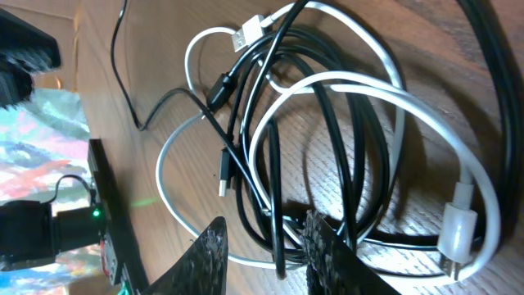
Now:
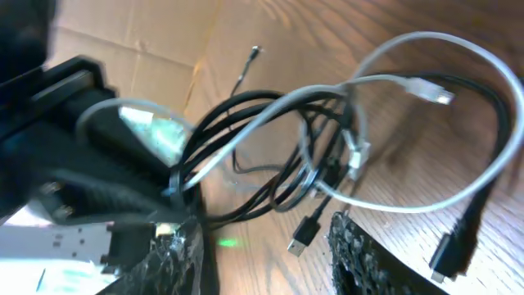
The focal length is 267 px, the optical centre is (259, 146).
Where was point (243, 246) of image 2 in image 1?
[152, 200]
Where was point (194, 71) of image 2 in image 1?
[75, 25]
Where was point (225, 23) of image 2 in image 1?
out of view
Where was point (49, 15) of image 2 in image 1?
moved
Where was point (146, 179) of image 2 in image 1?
moved
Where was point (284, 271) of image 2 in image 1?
[189, 212]
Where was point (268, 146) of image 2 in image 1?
[156, 85]
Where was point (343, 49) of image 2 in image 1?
out of view
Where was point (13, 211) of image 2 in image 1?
out of view
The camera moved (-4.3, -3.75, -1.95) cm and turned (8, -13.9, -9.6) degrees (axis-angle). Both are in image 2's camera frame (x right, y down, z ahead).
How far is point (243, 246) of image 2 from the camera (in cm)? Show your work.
Same point in image 1: (152, 200)
Lens distortion: small
Corrected for the turn = (152, 200) rotated by (-8, 13.9, 9.6) degrees = (209, 222)
Parallax in x = 209 − 243 = -34 px
Pixels from centre = 209 − 259 = -50 px
Depth = (focal length × move right − pixels from centre × move ahead) / parallax = (267 × (-4.3) − (-50) × (-1.95)) / (-34) = (-1148.1 − 97.5) / (-34) = -1245.6 / (-34) = 36.6 cm
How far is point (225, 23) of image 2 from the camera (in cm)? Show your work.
Same point in image 1: out of view, so can't triangulate
Estimated depth ≈ 64.3 cm
